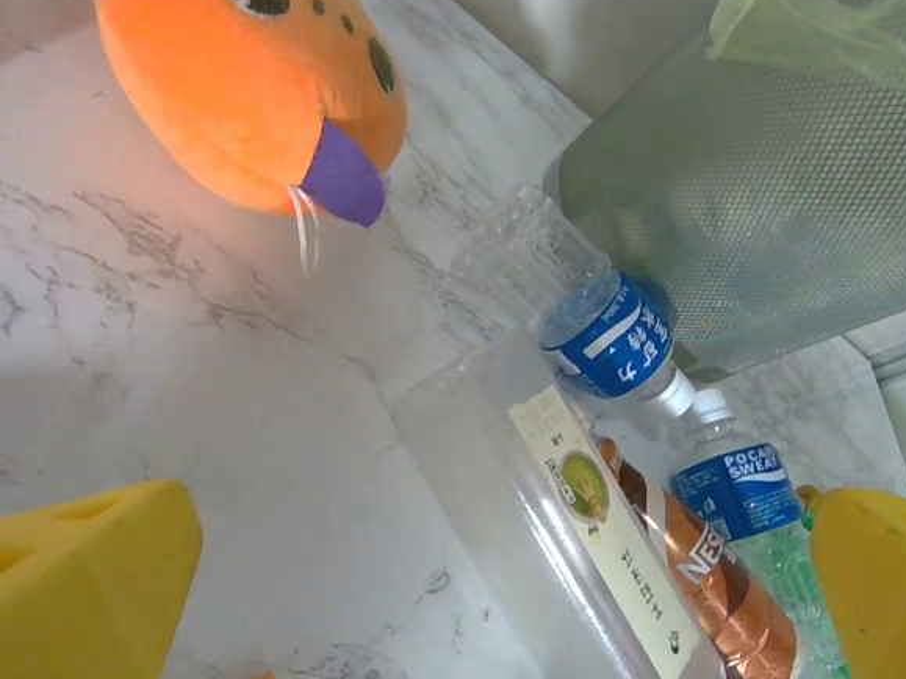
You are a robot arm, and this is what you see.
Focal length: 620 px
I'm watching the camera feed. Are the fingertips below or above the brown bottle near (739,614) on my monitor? above
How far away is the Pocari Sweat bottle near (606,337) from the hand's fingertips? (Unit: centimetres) approx. 23.4 centimetres
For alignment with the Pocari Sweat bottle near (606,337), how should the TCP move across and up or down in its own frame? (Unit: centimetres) 5.2 centimetres to the right / 9.1 centimetres down
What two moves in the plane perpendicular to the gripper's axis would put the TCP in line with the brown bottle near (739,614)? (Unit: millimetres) 106 millimetres to the right / 177 millimetres down
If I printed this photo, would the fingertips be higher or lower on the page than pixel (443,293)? lower
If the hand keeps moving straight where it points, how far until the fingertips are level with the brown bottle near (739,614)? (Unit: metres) approx. 0.109 metres
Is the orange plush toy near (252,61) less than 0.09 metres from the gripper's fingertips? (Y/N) N
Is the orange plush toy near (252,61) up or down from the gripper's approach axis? up
